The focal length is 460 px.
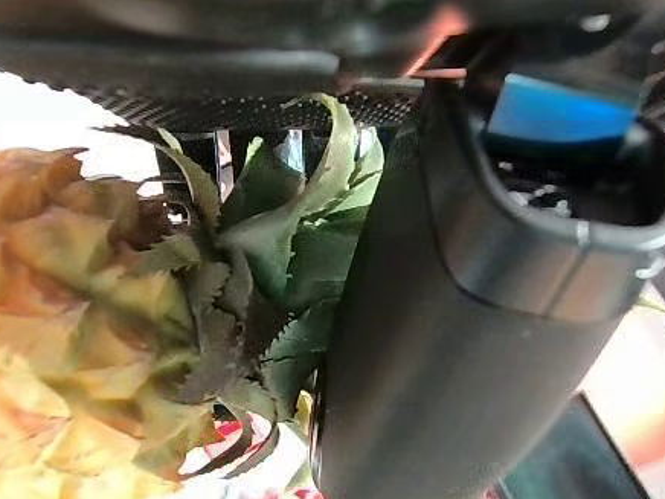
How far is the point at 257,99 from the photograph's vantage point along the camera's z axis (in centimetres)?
7.2

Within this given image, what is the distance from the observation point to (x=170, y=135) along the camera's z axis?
0.292 feet

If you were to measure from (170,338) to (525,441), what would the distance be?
61 millimetres

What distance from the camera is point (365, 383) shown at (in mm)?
70

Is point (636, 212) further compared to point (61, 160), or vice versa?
point (61, 160)

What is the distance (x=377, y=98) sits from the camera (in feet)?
0.242

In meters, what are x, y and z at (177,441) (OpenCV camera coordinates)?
(-0.030, 0.037, 0.085)

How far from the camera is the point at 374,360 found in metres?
0.067

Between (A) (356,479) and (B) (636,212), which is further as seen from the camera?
(A) (356,479)

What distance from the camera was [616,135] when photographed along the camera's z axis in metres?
0.056

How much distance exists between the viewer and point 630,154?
2.30 inches

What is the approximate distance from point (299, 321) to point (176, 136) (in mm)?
45

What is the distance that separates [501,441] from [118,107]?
7.7 centimetres

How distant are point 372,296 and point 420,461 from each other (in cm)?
2.8

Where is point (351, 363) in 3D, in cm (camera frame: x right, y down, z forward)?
(0.3, 1.8, 7.2)

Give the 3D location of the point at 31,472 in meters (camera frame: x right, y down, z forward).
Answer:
(-0.051, 0.038, 0.072)

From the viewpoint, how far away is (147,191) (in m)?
0.090

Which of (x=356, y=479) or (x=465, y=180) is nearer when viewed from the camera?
(x=465, y=180)

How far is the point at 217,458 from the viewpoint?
0.315 ft

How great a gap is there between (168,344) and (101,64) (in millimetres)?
48
